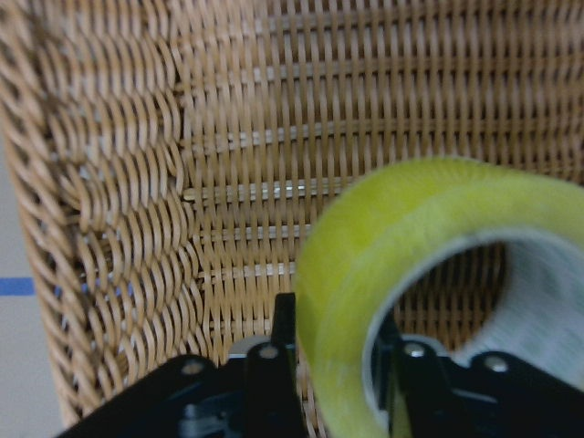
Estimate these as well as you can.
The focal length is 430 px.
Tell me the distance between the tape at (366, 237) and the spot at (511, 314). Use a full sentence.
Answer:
The distance separating the tape at (366, 237) and the spot at (511, 314) is roughly 121 mm.
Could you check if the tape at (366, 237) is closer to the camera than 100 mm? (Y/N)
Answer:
N.
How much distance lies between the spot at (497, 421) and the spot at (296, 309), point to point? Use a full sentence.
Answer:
Between the spot at (497, 421) and the spot at (296, 309), the distance is 77 mm.
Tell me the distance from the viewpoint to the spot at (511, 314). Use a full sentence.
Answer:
The estimated depth of the spot at (511, 314) from the camera is 215 mm.
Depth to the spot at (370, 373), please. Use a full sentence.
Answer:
The spot at (370, 373) appears at a camera distance of 140 mm.
